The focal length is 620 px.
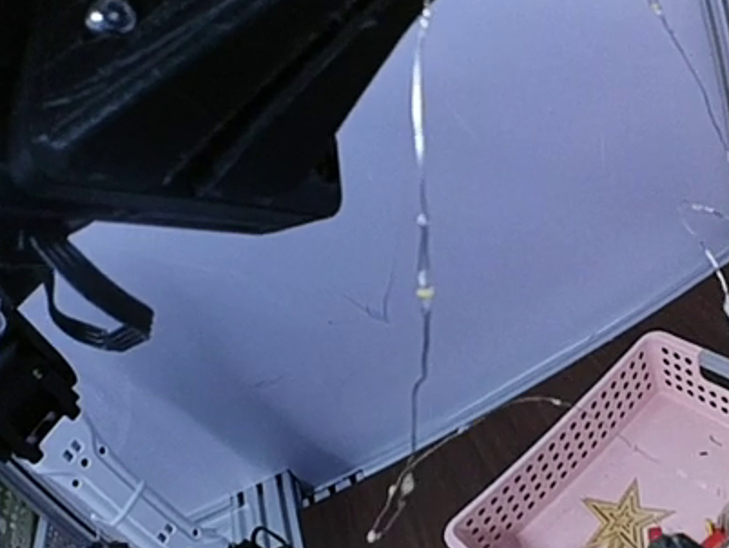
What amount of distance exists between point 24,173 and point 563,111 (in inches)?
24.64

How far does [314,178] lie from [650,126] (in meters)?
0.649

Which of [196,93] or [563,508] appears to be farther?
[563,508]

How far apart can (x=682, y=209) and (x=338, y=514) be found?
57.1cm

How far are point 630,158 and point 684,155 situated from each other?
0.088 m

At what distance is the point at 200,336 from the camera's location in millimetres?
652

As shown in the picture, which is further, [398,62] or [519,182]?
[519,182]

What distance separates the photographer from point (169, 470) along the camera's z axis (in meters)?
0.727

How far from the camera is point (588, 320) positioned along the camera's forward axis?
75.9 centimetres

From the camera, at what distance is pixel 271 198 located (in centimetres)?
10.9

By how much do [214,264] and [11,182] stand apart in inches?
21.29

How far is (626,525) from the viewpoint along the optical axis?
50.3 centimetres

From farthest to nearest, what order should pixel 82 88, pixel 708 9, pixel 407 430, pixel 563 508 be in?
pixel 407 430 → pixel 708 9 → pixel 563 508 → pixel 82 88

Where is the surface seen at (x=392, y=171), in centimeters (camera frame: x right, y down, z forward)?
(2.8, -10.3, 61.6)

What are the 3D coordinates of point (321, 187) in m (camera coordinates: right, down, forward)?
(-0.009, -0.018, 0.129)

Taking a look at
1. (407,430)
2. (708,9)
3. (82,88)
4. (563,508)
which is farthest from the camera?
(407,430)

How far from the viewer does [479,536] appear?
1.733 ft

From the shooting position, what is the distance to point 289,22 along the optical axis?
0.069 metres

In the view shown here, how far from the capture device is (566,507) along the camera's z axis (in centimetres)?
55.2

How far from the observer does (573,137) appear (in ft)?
2.101

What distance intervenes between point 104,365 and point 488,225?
45.5 centimetres

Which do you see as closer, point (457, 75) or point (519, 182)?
point (457, 75)

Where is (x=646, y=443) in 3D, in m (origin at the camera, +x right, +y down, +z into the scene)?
(0.284, 0.174, 0.563)
